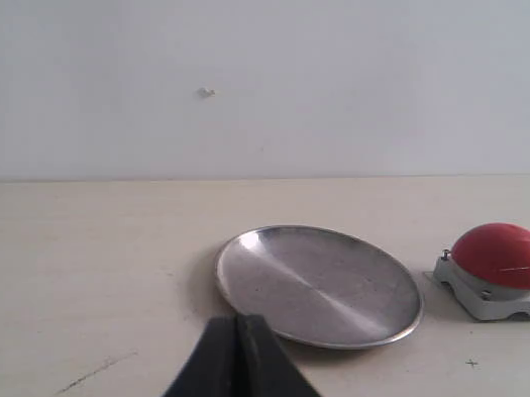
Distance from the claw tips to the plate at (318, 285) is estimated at 38.3 centimeters.
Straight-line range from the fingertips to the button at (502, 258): 42.3 centimeters.
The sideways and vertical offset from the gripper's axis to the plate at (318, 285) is 8.6 centimeters right and 16.1 centimeters down.
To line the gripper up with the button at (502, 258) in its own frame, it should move 24.9 centimeters right and 12.3 centimeters down.
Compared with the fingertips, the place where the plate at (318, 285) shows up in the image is higher.
